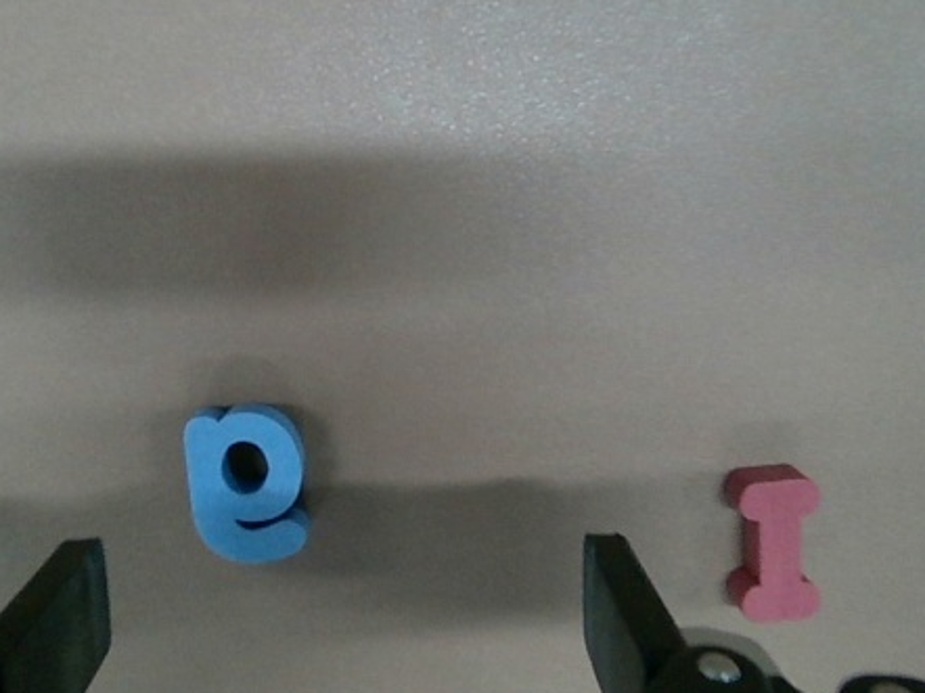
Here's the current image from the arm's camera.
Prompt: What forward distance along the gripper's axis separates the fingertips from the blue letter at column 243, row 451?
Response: 1.1 centimeters.

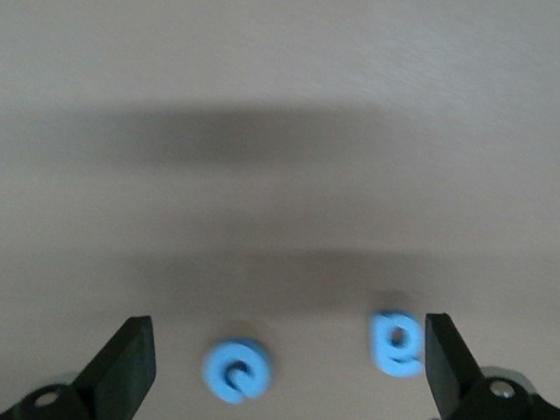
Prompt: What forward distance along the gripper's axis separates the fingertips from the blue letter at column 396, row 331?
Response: 6.9 centimeters.

